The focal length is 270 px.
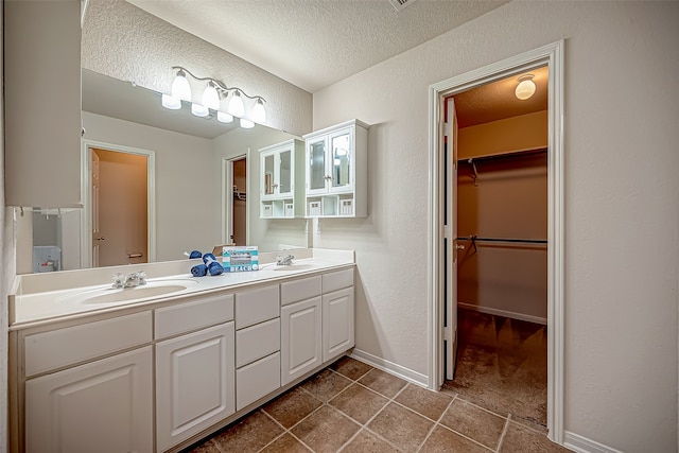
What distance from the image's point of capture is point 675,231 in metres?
1.17

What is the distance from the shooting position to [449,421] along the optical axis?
160 cm

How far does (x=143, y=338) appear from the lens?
121cm

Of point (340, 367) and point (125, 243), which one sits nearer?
point (125, 243)

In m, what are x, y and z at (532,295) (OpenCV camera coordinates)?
(2.20, 0.79, 3.12)

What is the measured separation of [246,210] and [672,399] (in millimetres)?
2607

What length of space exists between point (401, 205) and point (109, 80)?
196 centimetres

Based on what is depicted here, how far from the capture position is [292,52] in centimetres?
204

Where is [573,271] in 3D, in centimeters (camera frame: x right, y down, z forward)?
(120, 23, 140)

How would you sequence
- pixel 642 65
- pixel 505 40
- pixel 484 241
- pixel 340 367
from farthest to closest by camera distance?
pixel 484 241, pixel 340 367, pixel 505 40, pixel 642 65

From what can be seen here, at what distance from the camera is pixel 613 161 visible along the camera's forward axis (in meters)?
1.30

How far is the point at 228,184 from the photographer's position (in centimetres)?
216

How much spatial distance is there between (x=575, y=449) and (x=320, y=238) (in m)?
2.12

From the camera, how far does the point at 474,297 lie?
3.55m

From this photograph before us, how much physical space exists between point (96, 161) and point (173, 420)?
143 cm

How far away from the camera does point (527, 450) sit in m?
1.39

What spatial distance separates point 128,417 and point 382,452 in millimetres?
1190

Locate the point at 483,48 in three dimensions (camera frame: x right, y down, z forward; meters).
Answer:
(0.89, -1.11, 1.70)

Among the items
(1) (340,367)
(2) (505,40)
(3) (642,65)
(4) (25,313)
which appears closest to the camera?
(4) (25,313)

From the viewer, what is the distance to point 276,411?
169 centimetres

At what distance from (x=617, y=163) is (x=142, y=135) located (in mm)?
2614

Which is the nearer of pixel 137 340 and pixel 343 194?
pixel 137 340

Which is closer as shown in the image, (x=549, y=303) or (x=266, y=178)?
(x=549, y=303)
